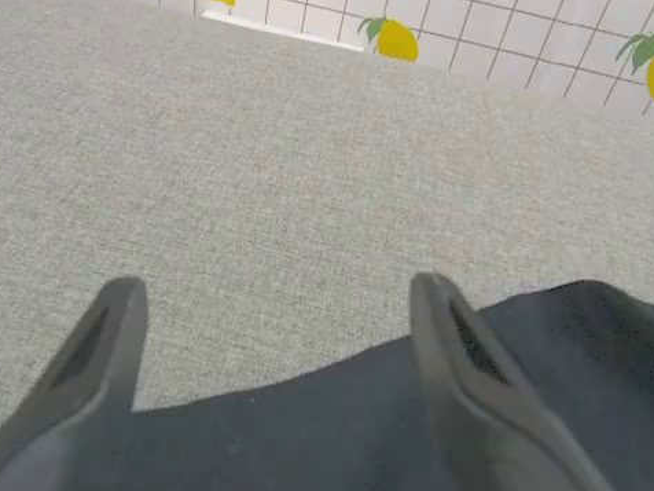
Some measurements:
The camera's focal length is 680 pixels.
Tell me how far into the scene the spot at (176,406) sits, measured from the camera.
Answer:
~17.6 centimeters
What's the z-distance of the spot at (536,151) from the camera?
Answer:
~31.8 centimeters
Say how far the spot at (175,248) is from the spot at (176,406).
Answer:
~6.3 centimeters
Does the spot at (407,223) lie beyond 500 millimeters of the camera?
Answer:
No
